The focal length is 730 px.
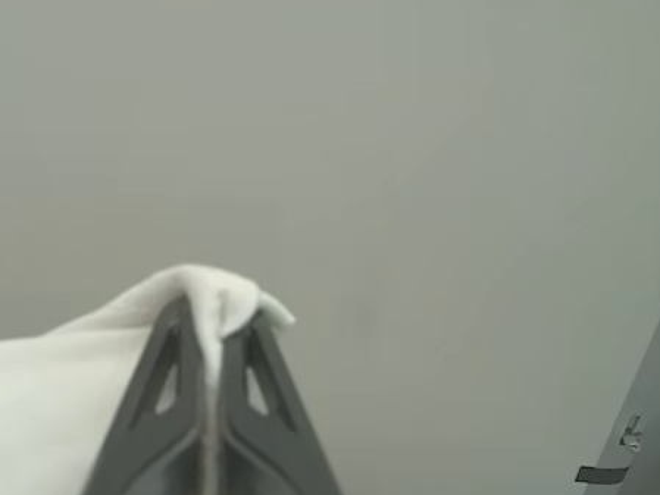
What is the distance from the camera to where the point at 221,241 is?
23.35 inches

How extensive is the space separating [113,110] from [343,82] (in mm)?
175

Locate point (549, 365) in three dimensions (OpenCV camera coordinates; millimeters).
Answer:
(187, 103, 672)

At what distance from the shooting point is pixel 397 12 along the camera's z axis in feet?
1.73

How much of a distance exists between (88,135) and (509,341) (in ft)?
1.30

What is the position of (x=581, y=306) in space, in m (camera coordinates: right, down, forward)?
(0.205, 0.050, 0.648)

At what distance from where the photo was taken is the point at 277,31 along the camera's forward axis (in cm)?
52.5

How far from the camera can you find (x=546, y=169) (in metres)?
0.59

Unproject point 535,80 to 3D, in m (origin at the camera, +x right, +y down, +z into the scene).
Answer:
(0.146, -0.121, 0.559)

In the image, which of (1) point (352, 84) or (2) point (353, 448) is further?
(2) point (353, 448)

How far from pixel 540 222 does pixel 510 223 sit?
0.88 inches

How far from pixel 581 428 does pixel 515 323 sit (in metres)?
0.14

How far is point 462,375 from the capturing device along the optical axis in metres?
0.67

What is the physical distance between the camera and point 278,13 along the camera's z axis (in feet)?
1.71

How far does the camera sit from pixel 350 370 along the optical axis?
2.164ft

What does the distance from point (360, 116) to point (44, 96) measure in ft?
0.80

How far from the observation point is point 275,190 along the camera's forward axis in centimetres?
57.8

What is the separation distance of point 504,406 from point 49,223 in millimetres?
437

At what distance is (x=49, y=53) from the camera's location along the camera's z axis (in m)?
0.51
